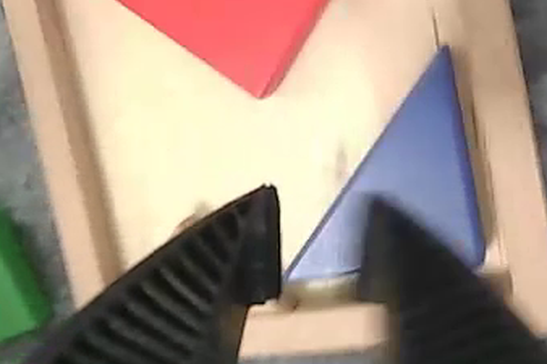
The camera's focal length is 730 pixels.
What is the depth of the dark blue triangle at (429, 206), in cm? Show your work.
Actual span ~ 3.4 cm
Edges: (362, 160), (485, 245)
Span in the image = sqrt((485 - 362)**2 + (245 - 160)**2) = 150 px
Depth = focal length * actual span / span in the image = 730 * 3.4 / 150 = 16.5 cm
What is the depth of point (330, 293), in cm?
18.2
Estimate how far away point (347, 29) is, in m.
0.171
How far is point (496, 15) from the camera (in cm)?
15.7
